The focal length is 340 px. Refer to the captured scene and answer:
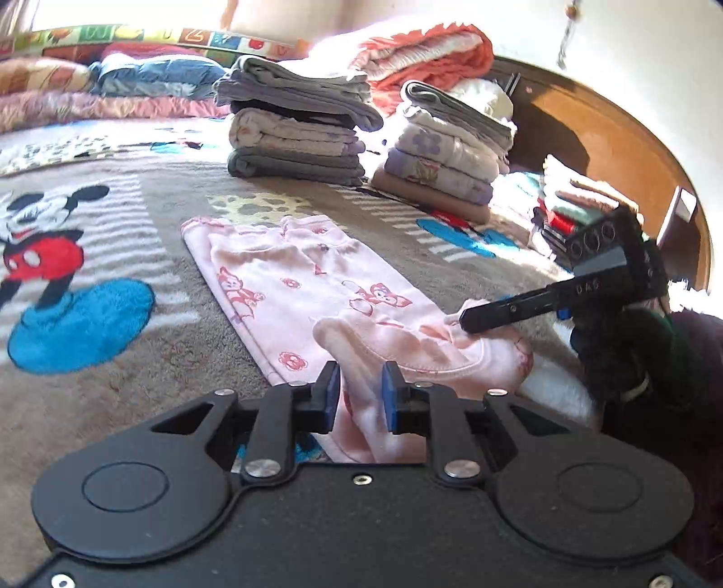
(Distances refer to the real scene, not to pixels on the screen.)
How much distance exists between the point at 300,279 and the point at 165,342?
0.114m

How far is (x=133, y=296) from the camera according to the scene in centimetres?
18.8

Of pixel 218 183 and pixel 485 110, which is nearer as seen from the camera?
pixel 218 183

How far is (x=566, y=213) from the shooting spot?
0.525m

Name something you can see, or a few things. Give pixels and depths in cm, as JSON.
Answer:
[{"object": "pink garment", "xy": [289, 276], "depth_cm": 25.2}, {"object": "bed blanket", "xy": [181, 344], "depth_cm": 17.3}]

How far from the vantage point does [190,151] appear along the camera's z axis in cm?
54.8

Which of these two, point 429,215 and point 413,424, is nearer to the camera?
point 413,424

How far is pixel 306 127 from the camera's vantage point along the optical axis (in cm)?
49.8

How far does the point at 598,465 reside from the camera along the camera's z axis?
0.052 metres

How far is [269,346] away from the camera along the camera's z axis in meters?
0.186

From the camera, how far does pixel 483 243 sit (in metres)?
0.515

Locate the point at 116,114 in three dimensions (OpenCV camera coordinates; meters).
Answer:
(-0.807, -0.580, 0.767)

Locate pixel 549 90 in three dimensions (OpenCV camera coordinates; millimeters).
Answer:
(710, -767, 973)

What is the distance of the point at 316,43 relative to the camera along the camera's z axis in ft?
5.236

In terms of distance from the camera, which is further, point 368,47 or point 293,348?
point 368,47

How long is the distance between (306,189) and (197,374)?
390mm

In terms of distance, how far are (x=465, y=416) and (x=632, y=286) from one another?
17.3 cm

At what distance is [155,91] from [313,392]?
1.273m
